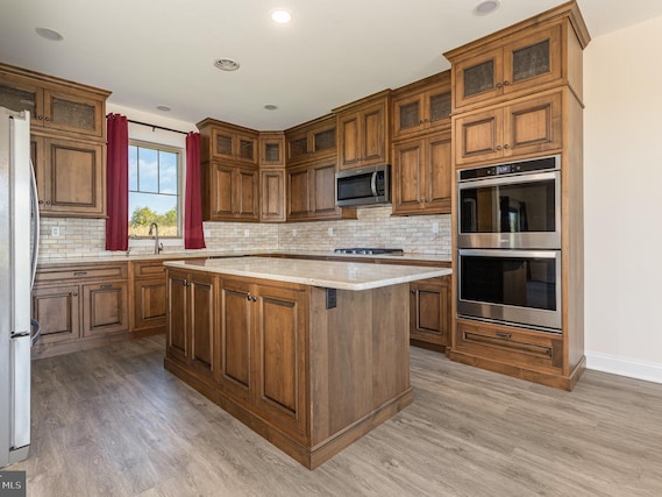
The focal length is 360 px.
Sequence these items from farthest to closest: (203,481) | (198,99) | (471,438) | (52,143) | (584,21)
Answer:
(198,99)
(52,143)
(584,21)
(471,438)
(203,481)

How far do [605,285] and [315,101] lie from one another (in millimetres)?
3527

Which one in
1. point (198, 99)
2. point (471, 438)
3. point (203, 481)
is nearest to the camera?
point (203, 481)

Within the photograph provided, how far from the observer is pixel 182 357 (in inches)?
113

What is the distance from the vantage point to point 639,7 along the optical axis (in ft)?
8.83

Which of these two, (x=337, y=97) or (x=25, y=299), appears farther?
(x=337, y=97)

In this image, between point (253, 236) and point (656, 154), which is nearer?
point (656, 154)

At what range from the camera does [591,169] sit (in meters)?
3.13

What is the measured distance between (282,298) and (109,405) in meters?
1.55

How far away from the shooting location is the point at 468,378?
9.57ft

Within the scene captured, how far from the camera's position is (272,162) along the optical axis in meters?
5.59

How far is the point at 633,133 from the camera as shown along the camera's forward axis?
2954mm

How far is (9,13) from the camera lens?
2.56 meters

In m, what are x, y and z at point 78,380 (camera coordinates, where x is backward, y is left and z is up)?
(-2.83, 2.04, -1.06)

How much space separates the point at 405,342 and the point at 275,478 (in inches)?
45.0

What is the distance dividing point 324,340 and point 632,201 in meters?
2.81

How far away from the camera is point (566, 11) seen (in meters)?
2.61

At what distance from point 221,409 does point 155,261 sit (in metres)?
2.41

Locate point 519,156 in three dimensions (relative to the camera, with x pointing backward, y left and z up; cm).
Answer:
(-288, -147, 72)

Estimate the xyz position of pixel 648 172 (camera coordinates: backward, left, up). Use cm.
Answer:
(-290, -246, 59)

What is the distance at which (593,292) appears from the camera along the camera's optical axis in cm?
316

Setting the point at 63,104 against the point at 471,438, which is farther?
the point at 63,104

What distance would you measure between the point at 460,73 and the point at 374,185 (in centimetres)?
146
